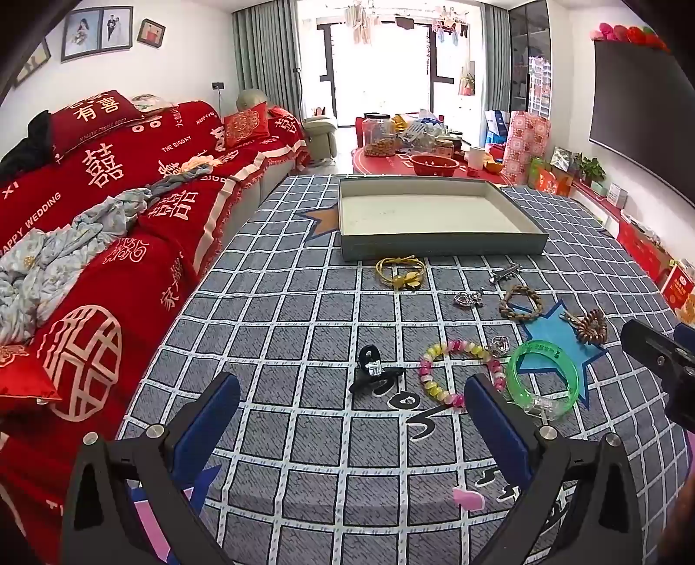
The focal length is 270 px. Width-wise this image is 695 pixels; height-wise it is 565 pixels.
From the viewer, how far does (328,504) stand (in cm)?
13.0

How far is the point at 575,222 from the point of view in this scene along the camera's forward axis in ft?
1.316

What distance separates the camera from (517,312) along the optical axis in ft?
0.786

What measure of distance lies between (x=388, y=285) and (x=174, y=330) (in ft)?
0.769

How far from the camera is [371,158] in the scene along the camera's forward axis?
1.119 metres

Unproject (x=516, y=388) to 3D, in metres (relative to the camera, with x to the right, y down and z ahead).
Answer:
(0.125, 0.069, 0.167)

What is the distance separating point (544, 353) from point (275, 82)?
11.840 ft

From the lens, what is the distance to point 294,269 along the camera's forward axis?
12.23 inches

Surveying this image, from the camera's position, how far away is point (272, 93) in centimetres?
247.8

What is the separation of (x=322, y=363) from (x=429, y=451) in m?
0.109

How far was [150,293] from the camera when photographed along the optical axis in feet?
2.073

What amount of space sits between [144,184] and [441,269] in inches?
59.50

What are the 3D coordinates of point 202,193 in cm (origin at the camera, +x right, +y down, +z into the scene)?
(-61.3, -43.3, 92.9)

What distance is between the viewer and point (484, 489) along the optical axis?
0.413 feet

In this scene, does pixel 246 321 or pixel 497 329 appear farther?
pixel 246 321

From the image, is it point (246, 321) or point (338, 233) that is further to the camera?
point (338, 233)

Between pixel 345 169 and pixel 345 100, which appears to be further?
pixel 345 100

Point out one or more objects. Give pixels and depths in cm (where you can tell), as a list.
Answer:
- brown chain bracelet [520, 302]
- brown coiled bracelet [591, 327]
- red-covered sofa [72, 194]
- empty grey tray [439, 250]: 30.6 cm
- green bangle [545, 378]
- silver clip [506, 273]: 27.7 cm
